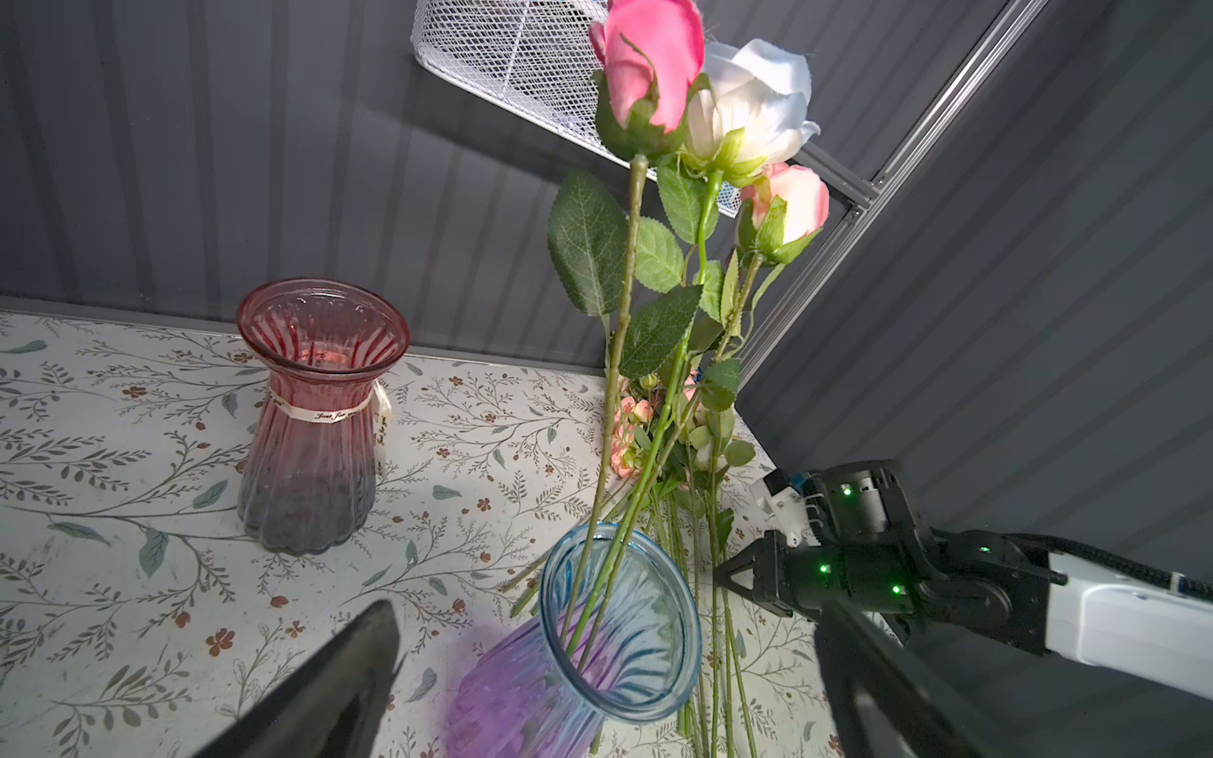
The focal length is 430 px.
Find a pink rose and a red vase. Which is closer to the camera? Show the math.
Pink rose: pixel (676, 33), depth ≈ 17.4 cm
Red vase: pixel (322, 330), depth ≈ 32.5 cm
Depths: 17.4 < 32.5
Answer: pink rose
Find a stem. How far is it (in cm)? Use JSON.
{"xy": [637, 162], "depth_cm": 18.6}
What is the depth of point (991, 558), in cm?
29.5
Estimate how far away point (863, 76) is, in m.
0.635
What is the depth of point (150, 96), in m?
0.385
